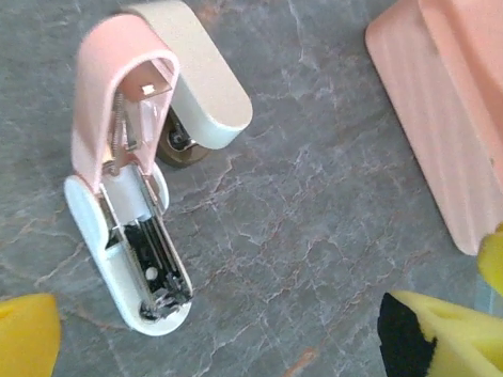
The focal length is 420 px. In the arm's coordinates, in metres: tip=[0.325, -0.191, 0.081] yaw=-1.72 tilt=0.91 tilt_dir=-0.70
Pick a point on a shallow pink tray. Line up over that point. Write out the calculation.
Shallow pink tray: at (491, 80)
Where the gripper would land: (115, 303)
Offset right in the picture ≈ 0.289 m
Offset up in the picture ≈ 0.157 m
Picture right, in the arm's axes = (cos(yaw), sin(yaw)) = (cos(-1.72), sin(-1.72)) = (-0.149, -0.989)
Picture up, in the arm's axes = (-sin(yaw), cos(yaw)) = (0.989, -0.149)
Move = offset right × picture right + offset up × picture up = 0.289 × (-0.149, -0.989) + 0.157 × (0.989, -0.149) = (0.112, -0.309) m
New position = tip + move = (0.325, -0.191) + (0.112, -0.309) = (0.437, -0.500) m
Distance to move = √(0.112² + (-0.309)²) = 0.329 m
Lined up already (within 0.02 m)? 0.329 ≥ 0.02, so no
